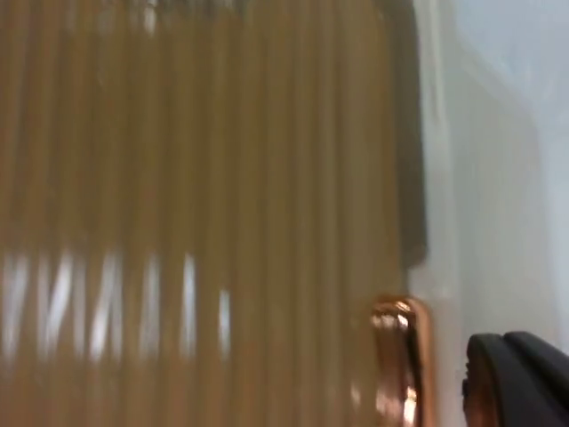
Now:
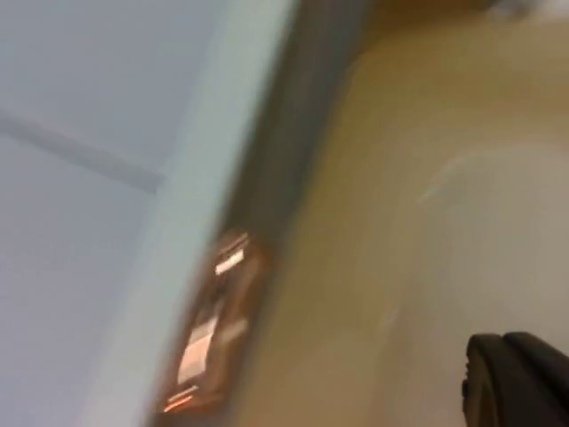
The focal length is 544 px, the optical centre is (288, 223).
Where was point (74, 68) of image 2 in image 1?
out of view
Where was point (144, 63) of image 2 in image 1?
out of view
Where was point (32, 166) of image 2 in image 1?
out of view
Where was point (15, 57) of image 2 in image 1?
out of view
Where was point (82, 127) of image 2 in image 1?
out of view
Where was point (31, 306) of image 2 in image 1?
out of view
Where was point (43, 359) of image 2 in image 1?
out of view
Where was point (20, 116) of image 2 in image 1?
out of view
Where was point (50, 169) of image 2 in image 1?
out of view
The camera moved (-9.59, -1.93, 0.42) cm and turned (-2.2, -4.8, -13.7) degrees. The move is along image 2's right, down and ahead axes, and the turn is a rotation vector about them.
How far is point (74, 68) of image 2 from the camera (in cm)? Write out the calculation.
Same point in image 1: out of view, so can't triangulate
Depth: about 34.5 cm
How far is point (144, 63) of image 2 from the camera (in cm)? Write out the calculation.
Same point in image 1: out of view, so can't triangulate
Depth: about 36.9 cm
